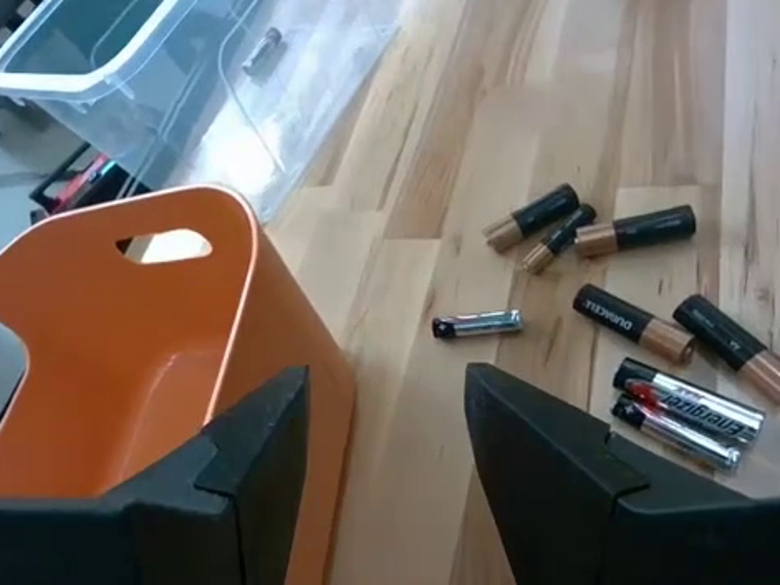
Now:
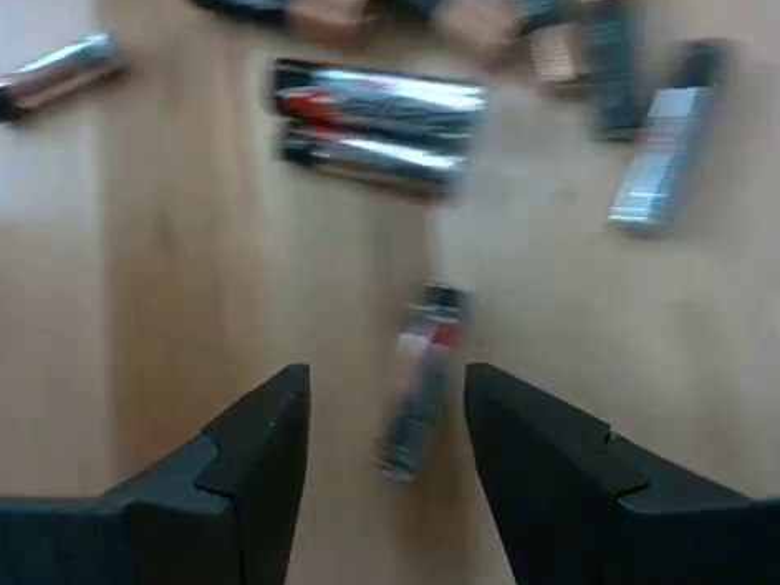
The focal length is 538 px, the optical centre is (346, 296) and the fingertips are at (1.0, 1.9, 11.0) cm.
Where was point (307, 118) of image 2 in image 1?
[636, 396]
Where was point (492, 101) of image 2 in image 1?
[769, 423]
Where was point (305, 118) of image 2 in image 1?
[635, 396]
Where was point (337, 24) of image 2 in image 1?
[674, 350]
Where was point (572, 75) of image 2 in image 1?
out of view
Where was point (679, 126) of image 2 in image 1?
out of view
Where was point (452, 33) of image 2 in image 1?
[755, 378]
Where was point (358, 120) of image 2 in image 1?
[672, 409]
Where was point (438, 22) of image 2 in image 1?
[748, 368]
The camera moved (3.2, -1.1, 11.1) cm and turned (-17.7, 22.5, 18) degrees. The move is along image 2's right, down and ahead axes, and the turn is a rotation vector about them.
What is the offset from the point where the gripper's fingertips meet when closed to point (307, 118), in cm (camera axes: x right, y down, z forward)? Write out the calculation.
Match in image 1: (636, 396)
Lens distortion: small
With the camera's turn undone = (636, 396) rotated by (17.7, -22.5, -18) degrees = (394, 174)
Shift in x = 394 - 307 = 87 px
Pixels from centre = 394 - 346 = 48 px
Depth = (focal length * move right - pixels from centre * move ahead) / shift = (538 * 3.2 - 48 * 11.1) / 87 = (1721.6 - 532.8) / 87 = 1188.8 / 87 = 13.7 cm
Right of the camera = (x - centre x) * depth / focal length = (307 - 346) * 13.7 / 538 = -1.0 cm
Down from the camera = (y - centre y) * depth / focal length = (118 - 296) * 13.7 / 538 = -4.5 cm
Offset = (right, down, depth) - fingertips = (-1.0, -4.5, 13.7) - (1.0, 1.9, 11.0) = (-2.0, -6.4, 2.7) cm
Would the fingertips close on that exact spot? no
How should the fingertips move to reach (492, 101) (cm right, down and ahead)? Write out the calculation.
Match in image 1: (769, 423)
Lens distortion: small
With the camera's turn undone = (769, 423) rotated by (17.7, -22.5, -18) degrees = (491, 165)
Shift in y = 165 - 101 = 64 px
Pixels from centre = 165 - 296 = -131 px
Depth = (focal length * move down - pixels from centre * move ahead) / shift = (538 * (-1.1) - (-131) * 11.1) / 64 = (-591.8 - (-1454.1)) / 64 = 862.3 / 64 = 13.5 cm
Right of the camera = (x - centre x) * depth / focal length = (492 - 346) * 13.5 / 538 = 3.7 cm
Down from the camera = (y - centre y) * depth / focal length = (101 - 296) * 13.5 / 538 = -4.9 cm
Offset = (right, down, depth) - fingertips = (3.7, -4.9, 13.5) - (1.0, 1.9, 11.0) = (2.7, -6.8, 2.5) cm
Would the fingertips close on that exact spot? no
